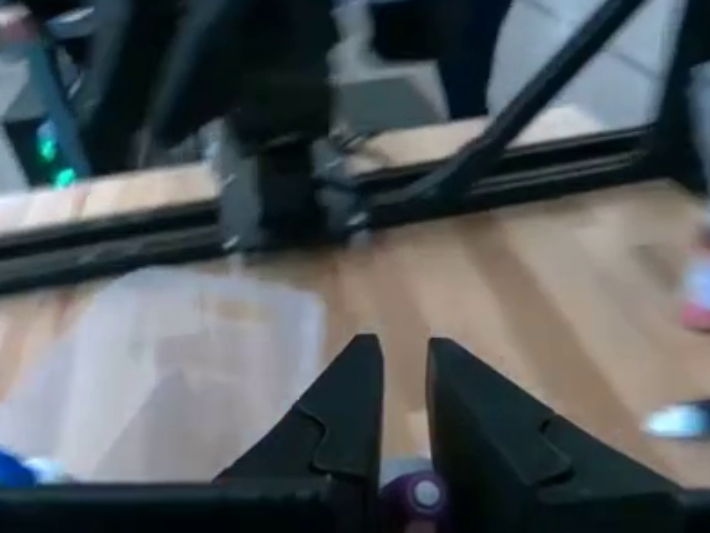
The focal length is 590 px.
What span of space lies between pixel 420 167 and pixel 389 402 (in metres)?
0.27

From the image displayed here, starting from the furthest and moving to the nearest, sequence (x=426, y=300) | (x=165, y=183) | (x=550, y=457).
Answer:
(x=165, y=183) > (x=426, y=300) > (x=550, y=457)

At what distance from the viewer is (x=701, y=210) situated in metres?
0.53

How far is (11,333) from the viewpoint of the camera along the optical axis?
47.2cm

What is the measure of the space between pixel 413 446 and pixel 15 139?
1893 millimetres

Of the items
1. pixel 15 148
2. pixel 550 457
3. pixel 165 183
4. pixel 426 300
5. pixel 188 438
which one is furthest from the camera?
pixel 15 148

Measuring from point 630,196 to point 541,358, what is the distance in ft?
0.79

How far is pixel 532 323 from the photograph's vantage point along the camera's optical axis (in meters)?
0.44

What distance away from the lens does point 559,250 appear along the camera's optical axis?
1.653 ft

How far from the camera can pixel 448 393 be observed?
0.09 metres

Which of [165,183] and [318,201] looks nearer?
[318,201]

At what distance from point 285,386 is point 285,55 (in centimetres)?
24.6

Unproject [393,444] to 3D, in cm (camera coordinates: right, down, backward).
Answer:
(2.4, 10.9, -36.3)

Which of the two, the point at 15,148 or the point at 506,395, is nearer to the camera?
the point at 506,395

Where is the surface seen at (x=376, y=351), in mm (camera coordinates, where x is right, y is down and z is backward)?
(4, 14, -98)

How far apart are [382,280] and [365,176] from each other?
13.3 cm

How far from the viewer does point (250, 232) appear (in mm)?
518

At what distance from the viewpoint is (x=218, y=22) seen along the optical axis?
20.4 centimetres

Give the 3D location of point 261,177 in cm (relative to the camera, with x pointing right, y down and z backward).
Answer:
(-7.8, -7.4, -49.8)

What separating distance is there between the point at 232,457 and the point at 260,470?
0.32 m

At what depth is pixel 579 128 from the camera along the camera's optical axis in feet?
2.08

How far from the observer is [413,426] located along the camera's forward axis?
0.37 m

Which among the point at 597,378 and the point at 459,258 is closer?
the point at 597,378
